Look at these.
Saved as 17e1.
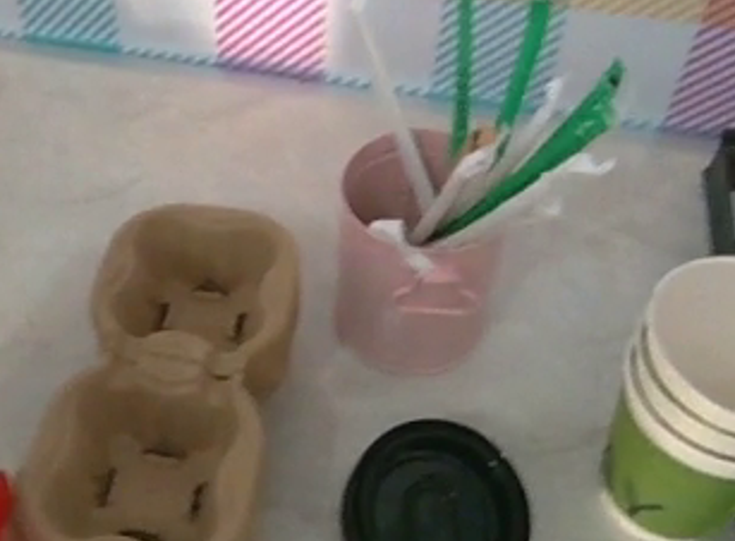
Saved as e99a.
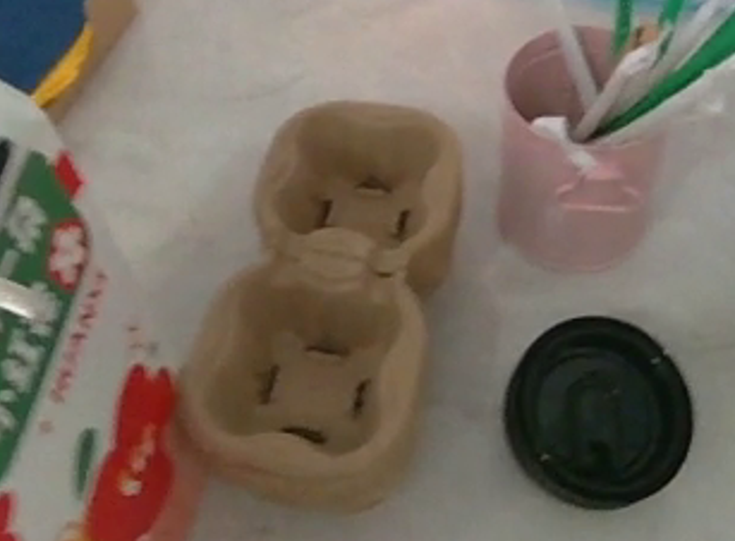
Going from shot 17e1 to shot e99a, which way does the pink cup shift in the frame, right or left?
right
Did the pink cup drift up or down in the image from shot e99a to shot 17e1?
down
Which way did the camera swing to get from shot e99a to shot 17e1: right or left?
right
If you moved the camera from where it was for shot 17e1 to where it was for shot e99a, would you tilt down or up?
down
